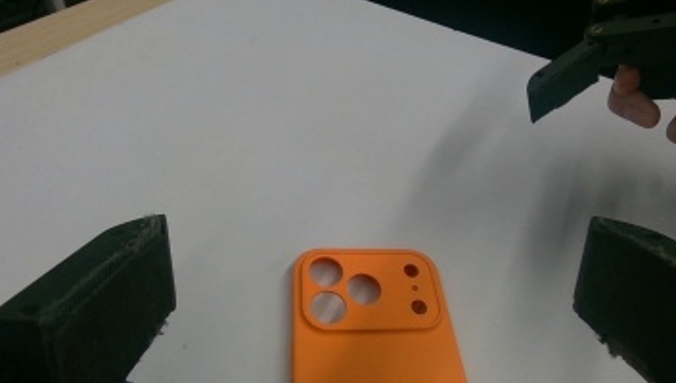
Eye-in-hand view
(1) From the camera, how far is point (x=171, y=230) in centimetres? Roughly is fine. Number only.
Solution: 22
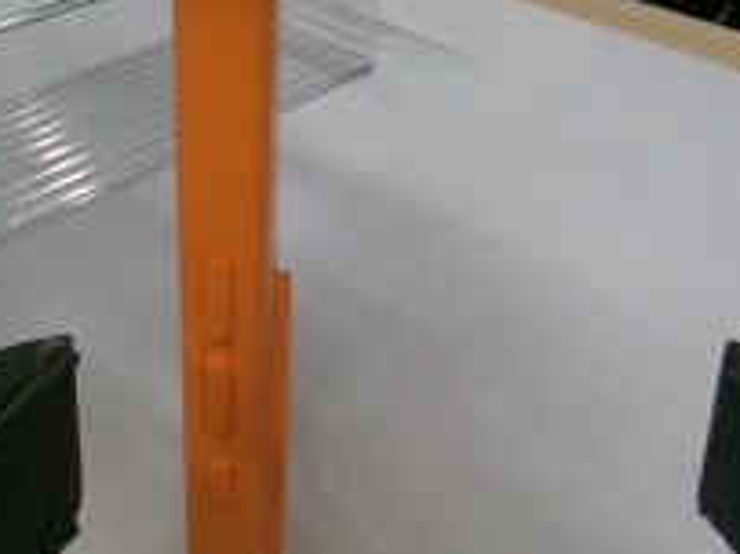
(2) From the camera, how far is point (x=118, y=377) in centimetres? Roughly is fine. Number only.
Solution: 23
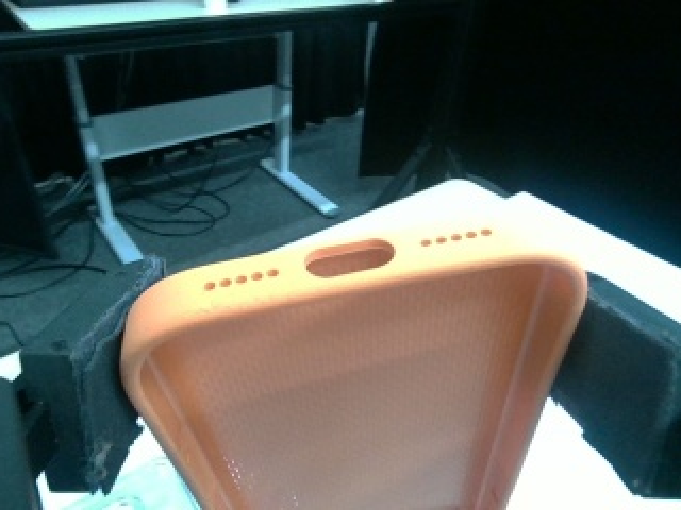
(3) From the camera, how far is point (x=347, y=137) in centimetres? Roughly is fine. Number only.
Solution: 237
